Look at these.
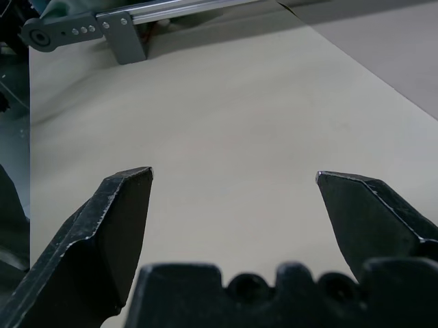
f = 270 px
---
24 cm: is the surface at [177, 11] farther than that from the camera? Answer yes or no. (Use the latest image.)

yes

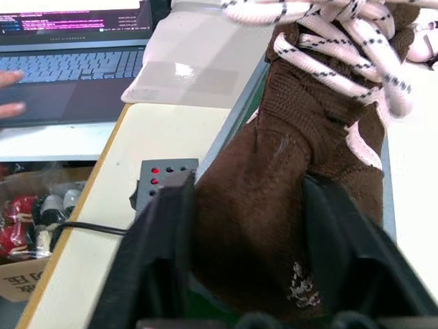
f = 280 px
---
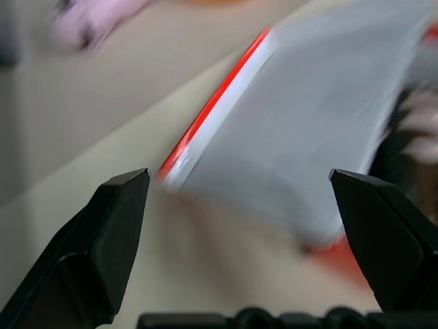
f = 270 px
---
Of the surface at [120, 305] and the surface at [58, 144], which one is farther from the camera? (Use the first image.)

The surface at [58, 144], by depth.

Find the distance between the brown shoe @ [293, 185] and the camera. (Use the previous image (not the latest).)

Estimated at 9.3 cm.

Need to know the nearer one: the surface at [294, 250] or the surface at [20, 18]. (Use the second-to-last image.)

The surface at [294, 250], by the look of it.

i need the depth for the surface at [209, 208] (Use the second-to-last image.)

Maybe 9.5 cm.

